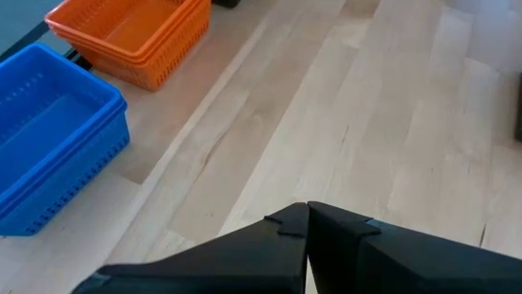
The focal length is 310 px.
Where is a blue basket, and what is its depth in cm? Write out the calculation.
Location: (52, 131)
Endpoints: (51, 51), (51, 217)
Size in pixels = 217 - 51 = 166 px
Physical size ≈ 16.5 cm
Depth = focal length × physical size / size in pixels = 310 × 16.5 / 166 = 30.8 cm
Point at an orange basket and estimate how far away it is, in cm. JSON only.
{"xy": [134, 32], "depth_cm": 41.3}
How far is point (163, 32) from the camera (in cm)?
33.3
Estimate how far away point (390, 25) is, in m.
0.475
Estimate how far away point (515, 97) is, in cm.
41.4
